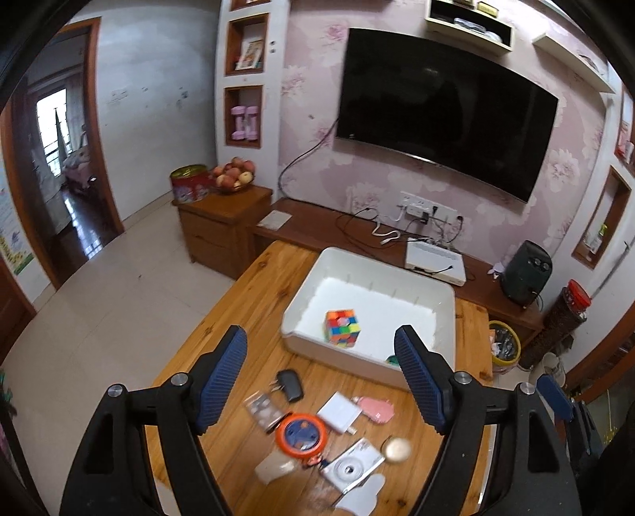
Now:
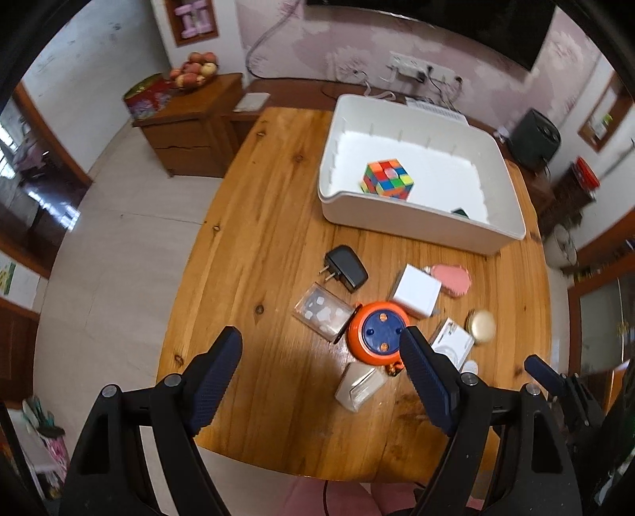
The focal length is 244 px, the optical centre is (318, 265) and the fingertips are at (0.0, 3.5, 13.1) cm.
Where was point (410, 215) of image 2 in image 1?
[345, 358]
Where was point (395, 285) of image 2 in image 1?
[324, 405]
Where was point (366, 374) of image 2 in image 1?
[281, 460]
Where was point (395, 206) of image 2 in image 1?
[332, 350]
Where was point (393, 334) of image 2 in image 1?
[308, 438]
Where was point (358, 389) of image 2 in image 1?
[272, 468]
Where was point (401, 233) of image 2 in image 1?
[342, 368]
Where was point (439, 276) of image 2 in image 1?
[364, 405]
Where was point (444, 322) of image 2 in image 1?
[358, 440]
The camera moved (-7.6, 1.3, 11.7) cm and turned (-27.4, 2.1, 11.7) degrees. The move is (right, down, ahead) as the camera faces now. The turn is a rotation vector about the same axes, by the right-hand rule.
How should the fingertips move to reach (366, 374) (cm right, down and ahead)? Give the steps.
Same point in image 1: (281, 460)
Lens distortion: significant, but it mostly cancels in the depth
Corrected for the turn = (281, 460) rotated by (27.4, -2.1, -11.7) degrees = (302, 318)
Disparity in x = 302 - 366 = -64 px
Pixels from centre = 302 - 318 = -16 px
Depth = (focal length * move right - pixels from centre * move ahead) / disparity = (244 * (-7.6) - (-16) * 11.7) / (-64) = (-1854.4 - (-187.2)) / (-64) = -1667.2 / (-64) = 26.1 cm
Right of the camera ~ 5.5 cm
Down from the camera ~ 12.7 cm
Offset = (right, down, depth) - fingertips = (5.5, 12.7, 26.1) - (0.0, 3.5, 13.1) = (5.5, 9.2, 13.0) cm
Is that point where the fingertips would close? no
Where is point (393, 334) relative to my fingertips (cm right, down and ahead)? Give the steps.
Same point in image 1: (308, 438)
Lens distortion: significant, but it mostly cancels in the depth
Corrected for the turn = (308, 438) rotated by (27.4, -2.1, -11.7) degrees = (320, 299)
Disparity in x = 320 - 393 = -73 px
Pixels from centre = 320 - 318 = 2 px
Depth = (focal length * move right - pixels from centre * move ahead) / disparity = (244 * (-7.6) - 2 * 11.7) / (-73) = (-1854.4 - 23.4) / (-73) = -1877.8 / (-73) = 25.7 cm
Right of the camera ~ 8.3 cm
Down from the camera ~ 7.7 cm
Offset = (right, down, depth) - fingertips = (8.3, 7.7, 25.7) - (0.0, 3.5, 13.1) = (8.3, 4.2, 12.6) cm
Is that point where the fingertips would close? no
